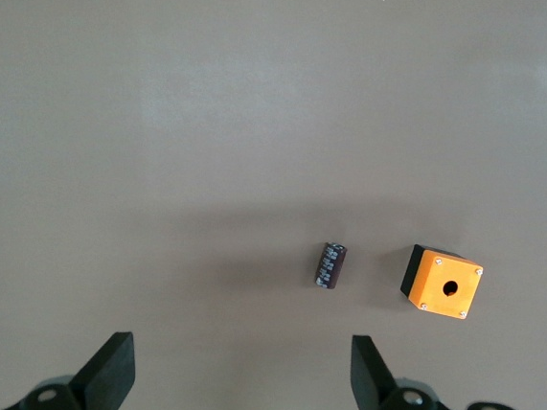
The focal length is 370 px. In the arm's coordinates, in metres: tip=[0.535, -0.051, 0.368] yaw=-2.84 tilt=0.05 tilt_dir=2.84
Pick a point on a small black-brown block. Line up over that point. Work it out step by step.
Small black-brown block: at (330, 263)
Going straight down, the gripper lands at: (250, 213)
Offset right in the picture ≈ 0.113 m
Offset up in the picture ≈ -0.071 m
Picture right, in the arm's axes = (cos(yaw), sin(yaw)) = (cos(-2.84), sin(-2.84)) = (-0.955, -0.297)
Picture up, in the arm's axes = (-sin(yaw), cos(yaw)) = (0.297, -0.955)
Move = offset right * picture right + offset up * picture up = 0.113 * (-0.955, -0.297) + (-0.071) * (0.297, -0.955) = (-0.129, 0.034) m
Goal = tip + move = (0.535, -0.051) + (-0.129, 0.034) = (0.406, -0.017) m
Length of the move = sqrt((-0.129)^2 + 0.034^2) = 0.133 m
Lined up before the move (within 0.02 m)? 0.133 >= 0.02, so no
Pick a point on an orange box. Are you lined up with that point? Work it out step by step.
Orange box: at (442, 281)
Going straight down, the gripper lands at: (250, 213)
Offset right in the picture ≈ 0.258 m
Offset up in the picture ≈ -0.087 m
Picture right, in the arm's axes = (cos(yaw), sin(yaw)) = (cos(-2.84), sin(-2.84)) = (-0.955, -0.297)
Picture up, in the arm's axes = (-sin(yaw), cos(yaw)) = (0.297, -0.955)
Move = offset right * picture right + offset up * picture up = 0.258 * (-0.955, -0.297) + (-0.087) * (0.297, -0.955) = (-0.272, 0.006) m
Goal = tip + move = (0.535, -0.051) + (-0.272, 0.006) = (0.263, -0.045) m
Length of the move = sqrt((-0.272)^2 + 0.006^2) = 0.272 m
Lined up (within 0.02 m)? 0.272 >= 0.02, so no
